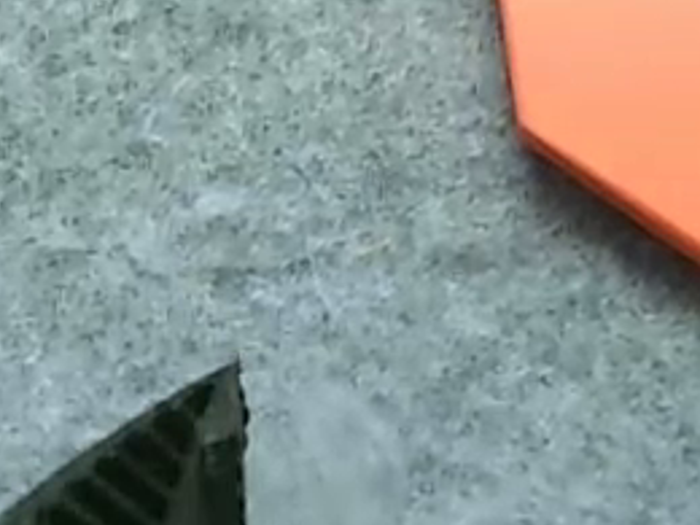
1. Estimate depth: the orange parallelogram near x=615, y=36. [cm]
14.8 centimeters.
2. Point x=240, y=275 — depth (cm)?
16.0 centimeters.
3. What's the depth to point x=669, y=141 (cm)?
14.5 centimeters.
